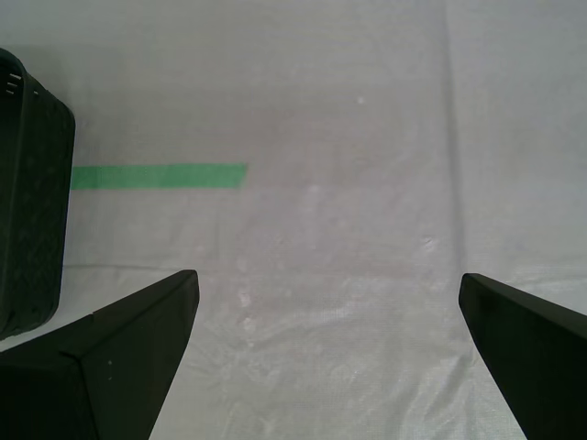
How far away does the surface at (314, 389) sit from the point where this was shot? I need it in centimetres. 25.6 cm
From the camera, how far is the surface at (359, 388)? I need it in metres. 0.257 m
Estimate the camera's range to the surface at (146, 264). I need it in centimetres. 26.5 cm
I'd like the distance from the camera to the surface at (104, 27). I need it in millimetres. 290 mm
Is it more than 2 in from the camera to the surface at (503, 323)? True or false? True
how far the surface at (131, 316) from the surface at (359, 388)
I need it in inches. 8.9 in
